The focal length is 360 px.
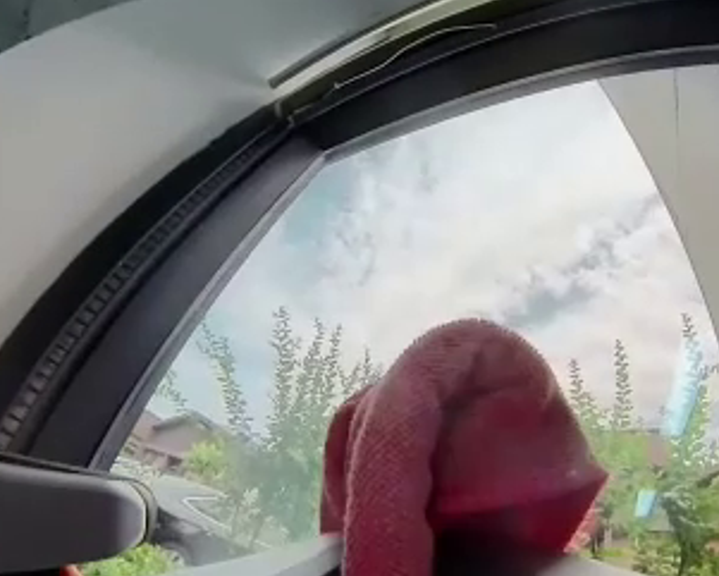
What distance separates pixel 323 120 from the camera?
57.3 centimetres

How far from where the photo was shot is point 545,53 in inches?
15.76

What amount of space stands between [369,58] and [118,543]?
577 millimetres

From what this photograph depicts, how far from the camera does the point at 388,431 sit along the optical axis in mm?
70

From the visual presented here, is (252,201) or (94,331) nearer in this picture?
(94,331)

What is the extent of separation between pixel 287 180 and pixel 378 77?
198mm

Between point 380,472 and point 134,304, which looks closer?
point 380,472

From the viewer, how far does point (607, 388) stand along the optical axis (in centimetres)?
186.3

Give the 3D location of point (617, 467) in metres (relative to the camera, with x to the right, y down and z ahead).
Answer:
(1.462, 0.986, 1.555)

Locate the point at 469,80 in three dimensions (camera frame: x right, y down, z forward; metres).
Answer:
(0.140, -0.291, 0.464)

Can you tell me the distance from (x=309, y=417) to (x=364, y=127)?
2.71 meters

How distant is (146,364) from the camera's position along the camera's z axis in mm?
346

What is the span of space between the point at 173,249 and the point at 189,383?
2731 millimetres

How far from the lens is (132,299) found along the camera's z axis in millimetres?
351

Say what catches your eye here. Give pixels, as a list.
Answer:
- cloth (423, 546)

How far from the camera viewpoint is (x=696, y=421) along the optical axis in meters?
1.35

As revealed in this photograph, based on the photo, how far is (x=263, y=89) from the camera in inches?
23.78

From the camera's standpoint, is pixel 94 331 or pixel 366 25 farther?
pixel 366 25
